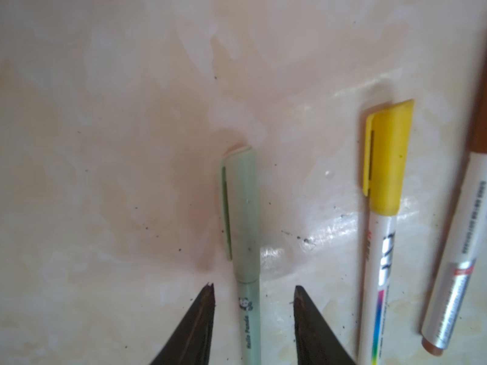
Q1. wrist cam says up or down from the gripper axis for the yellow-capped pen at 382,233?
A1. Up

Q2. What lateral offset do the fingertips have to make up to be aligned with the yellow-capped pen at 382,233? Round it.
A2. 0.06 metres right

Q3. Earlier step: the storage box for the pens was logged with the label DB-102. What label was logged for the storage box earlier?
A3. The storage box was logged with the label DB-102.

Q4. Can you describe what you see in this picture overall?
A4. Several pens or markers lie on a pale, glossy surface with a mottled look. One is sage green, one has a white body with a yellow cap, and one has a white body with a brown cap. Two dark tips poke in from the bottom edge on either side of the green one.

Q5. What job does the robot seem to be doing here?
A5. It looks like it is lining up to pick up the pale green pen.

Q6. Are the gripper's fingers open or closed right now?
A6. The gripper is open, with a gap between its two dark fingers.

